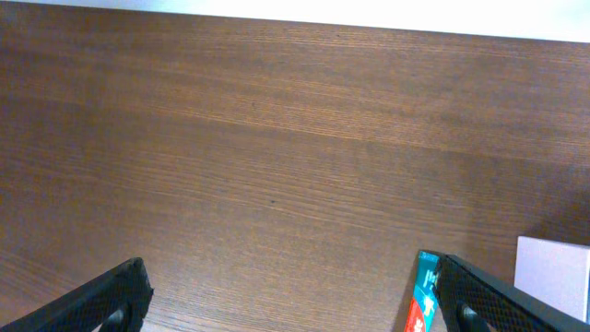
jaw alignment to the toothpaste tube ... 14 cm right; 20 cm down
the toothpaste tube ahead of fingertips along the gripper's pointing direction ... 15 cm
